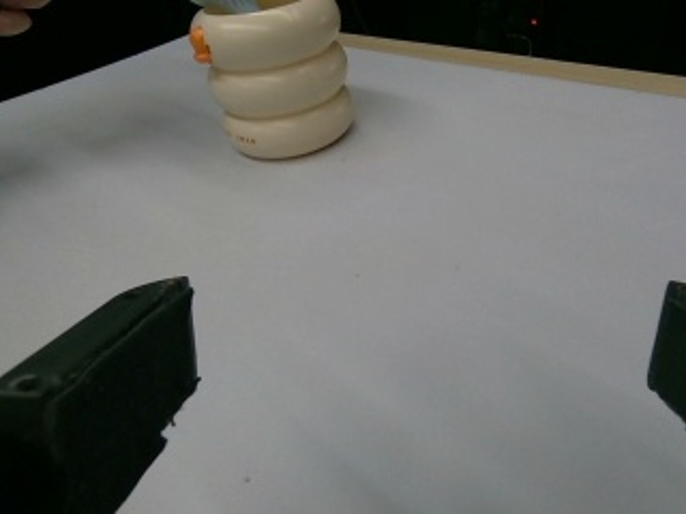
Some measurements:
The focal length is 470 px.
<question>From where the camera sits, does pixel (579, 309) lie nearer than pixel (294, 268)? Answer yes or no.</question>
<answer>yes</answer>
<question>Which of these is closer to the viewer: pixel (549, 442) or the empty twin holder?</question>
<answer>I don't see an empty twin holder.</answer>
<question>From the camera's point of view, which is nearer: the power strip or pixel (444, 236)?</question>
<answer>This photo doesn't show any power strip.</answer>
